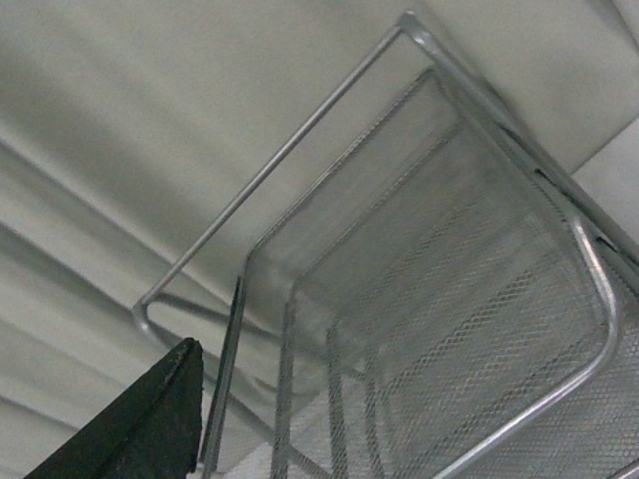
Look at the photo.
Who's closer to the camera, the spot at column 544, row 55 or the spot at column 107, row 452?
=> the spot at column 107, row 452
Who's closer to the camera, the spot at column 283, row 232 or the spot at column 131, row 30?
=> the spot at column 131, row 30
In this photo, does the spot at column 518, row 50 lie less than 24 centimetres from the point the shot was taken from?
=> no
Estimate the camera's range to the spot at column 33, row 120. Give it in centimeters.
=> around 45 centimetres
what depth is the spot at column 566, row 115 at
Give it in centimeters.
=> around 51 centimetres
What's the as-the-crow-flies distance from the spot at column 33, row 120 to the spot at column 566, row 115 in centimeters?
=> around 48 centimetres
